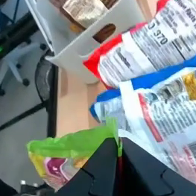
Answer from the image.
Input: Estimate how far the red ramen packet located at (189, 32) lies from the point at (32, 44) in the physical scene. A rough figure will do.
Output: The point at (32, 44) and the red ramen packet located at (189, 32) are 252cm apart.
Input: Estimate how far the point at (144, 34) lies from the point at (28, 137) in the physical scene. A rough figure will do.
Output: The point at (28, 137) and the point at (144, 34) are 178cm apart.
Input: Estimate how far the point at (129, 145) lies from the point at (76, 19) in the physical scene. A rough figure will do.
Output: The point at (76, 19) and the point at (129, 145) are 25cm apart.
